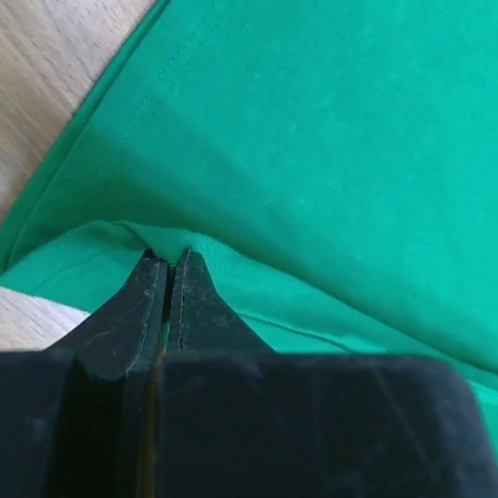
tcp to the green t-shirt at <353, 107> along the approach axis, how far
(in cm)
9.0 centimeters.

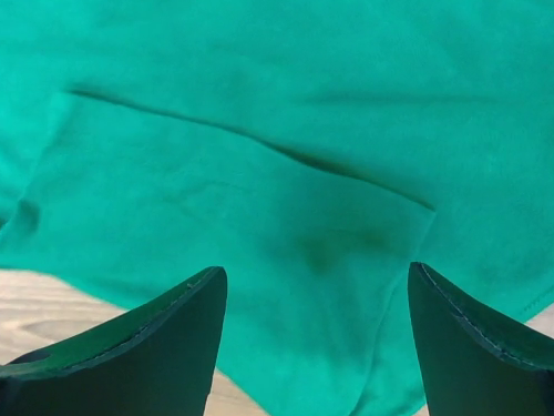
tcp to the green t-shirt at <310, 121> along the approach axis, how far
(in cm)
6.1 centimeters.

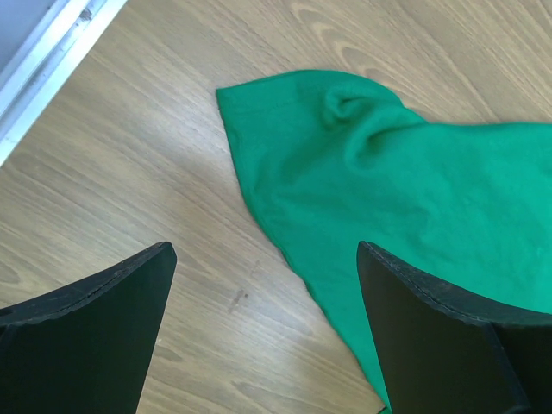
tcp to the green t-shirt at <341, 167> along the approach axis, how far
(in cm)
11.9 centimeters.

